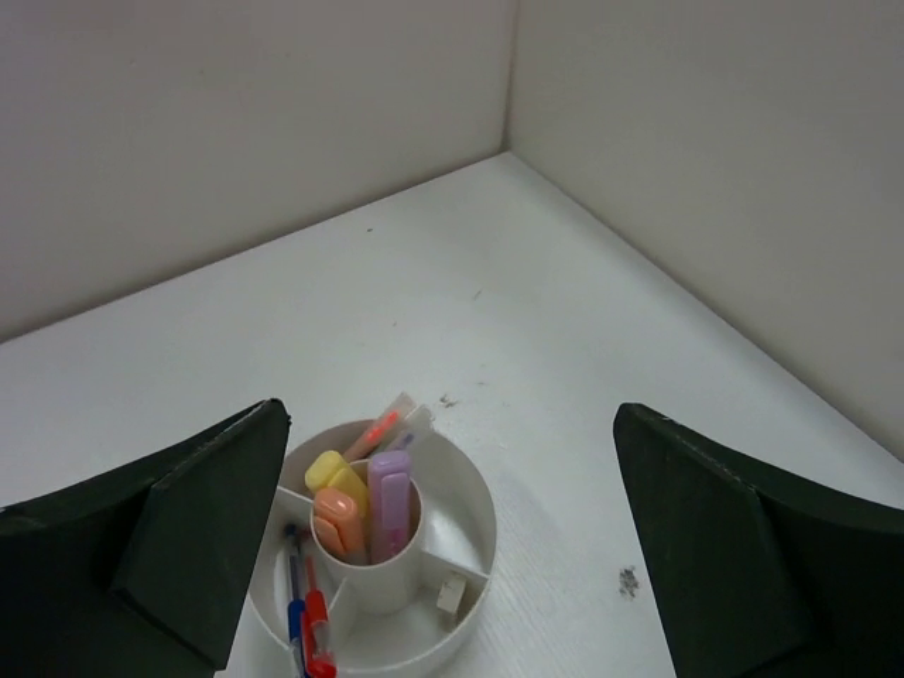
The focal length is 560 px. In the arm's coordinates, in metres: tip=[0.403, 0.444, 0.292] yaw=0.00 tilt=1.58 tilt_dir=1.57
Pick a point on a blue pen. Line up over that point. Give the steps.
Blue pen: at (293, 564)
Spot straight below the gripper: (439, 655)
Offset right in the picture ≈ -0.088 m
Offset up in the picture ≈ 0.032 m
Picture right, in the arm's axes = (cos(yaw), sin(yaw)) = (cos(0.00), sin(0.00)) = (1.000, 0.000)
Picture up, in the arm's axes = (-sin(yaw), cos(yaw)) = (0.000, 1.000)
Move = offset right × picture right + offset up × picture up = -0.088 × (1.000, 0.000) + 0.032 × (0.000, 1.000) = (-0.088, 0.032) m
New position = tip + move = (0.403, 0.444) + (-0.088, 0.032) = (0.315, 0.476) m
Distance to move = √((-0.088)² + 0.032²) = 0.094 m
Lined up to begin with (within 0.02 m)? 0.094 ≥ 0.02, so no
